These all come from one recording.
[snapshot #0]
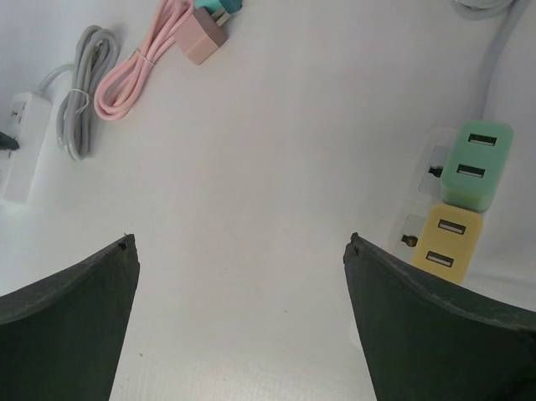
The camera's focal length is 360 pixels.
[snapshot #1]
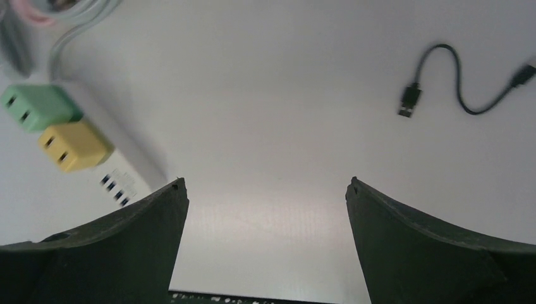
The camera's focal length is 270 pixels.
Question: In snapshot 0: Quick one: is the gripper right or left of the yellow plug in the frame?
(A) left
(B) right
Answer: A

